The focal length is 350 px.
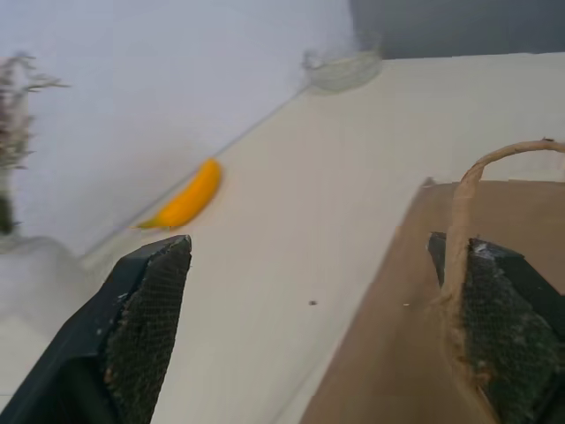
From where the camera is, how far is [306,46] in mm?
719

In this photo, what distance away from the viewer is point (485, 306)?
7.6 cm

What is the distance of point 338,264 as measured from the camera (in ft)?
1.16

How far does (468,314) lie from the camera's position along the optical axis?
0.08m

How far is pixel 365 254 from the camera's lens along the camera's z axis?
1.144ft

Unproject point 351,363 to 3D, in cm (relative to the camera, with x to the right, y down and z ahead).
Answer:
(5.5, 11.7, 26.8)

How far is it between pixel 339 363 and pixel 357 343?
22 millimetres

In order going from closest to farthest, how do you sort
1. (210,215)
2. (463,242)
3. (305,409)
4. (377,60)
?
(463,242), (305,409), (210,215), (377,60)

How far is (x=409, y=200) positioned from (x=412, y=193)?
0.01 metres

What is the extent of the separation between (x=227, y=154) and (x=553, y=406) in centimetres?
62.5

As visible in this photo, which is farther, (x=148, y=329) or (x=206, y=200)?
(x=206, y=200)

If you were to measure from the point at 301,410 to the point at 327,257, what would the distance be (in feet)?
0.50

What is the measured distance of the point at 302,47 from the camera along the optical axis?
28.13 inches

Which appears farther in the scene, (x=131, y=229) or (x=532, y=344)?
(x=131, y=229)

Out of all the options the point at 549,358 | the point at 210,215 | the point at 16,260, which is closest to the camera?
the point at 549,358

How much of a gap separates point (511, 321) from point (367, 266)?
0.899ft

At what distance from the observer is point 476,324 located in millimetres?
79

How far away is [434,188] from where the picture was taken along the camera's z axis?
0.38m

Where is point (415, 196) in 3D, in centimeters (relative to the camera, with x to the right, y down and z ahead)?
(14.8, -1.9, 38.4)

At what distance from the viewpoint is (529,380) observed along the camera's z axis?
0.06 m

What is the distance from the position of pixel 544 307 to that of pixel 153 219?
0.51 meters

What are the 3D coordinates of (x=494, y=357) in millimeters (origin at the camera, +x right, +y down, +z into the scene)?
(45, 31, 73)

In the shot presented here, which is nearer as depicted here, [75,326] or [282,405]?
[75,326]
